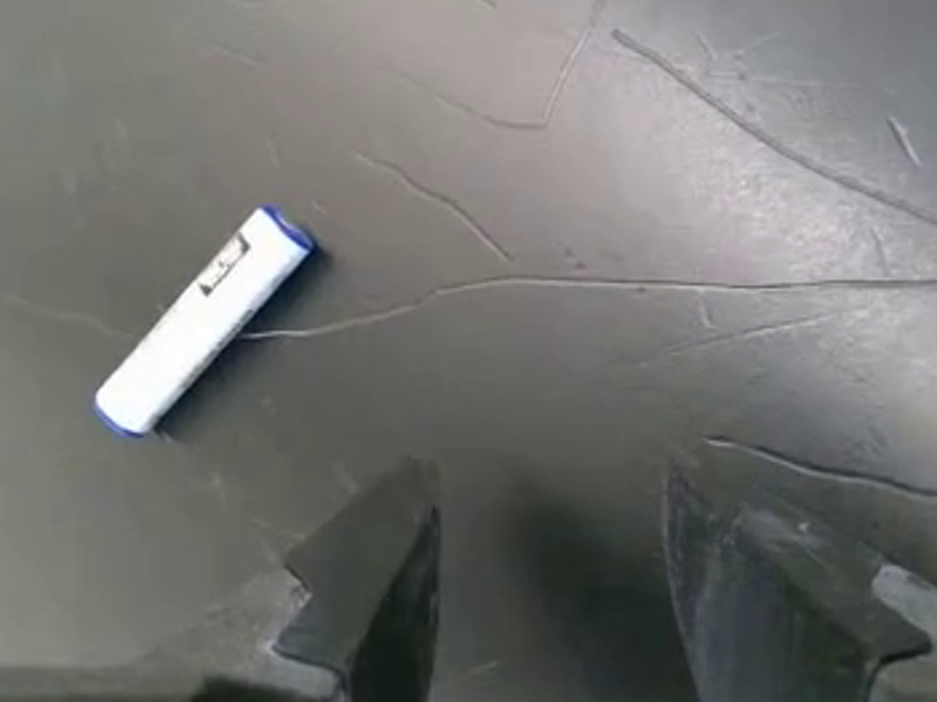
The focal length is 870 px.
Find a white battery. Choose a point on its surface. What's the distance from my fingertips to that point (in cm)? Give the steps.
Where the fingertips would meet: at (545, 496), depth ≈ 10.9 cm
White battery: at (268, 249), depth ≈ 13.2 cm
Ahead = object depth − fingertip depth = 13.2 − 10.9 = 2.3 cm
Right of the fingertips ≈ -4.0 cm
Down from the fingertips ≈ -3.4 cm
Total distance = √(ahead² + right² + down²) = √(2.3² + (-4.0)² + (-3.4)²) = 5.7 cm
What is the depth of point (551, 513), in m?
0.124
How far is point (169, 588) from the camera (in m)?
0.142
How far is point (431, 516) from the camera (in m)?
0.091
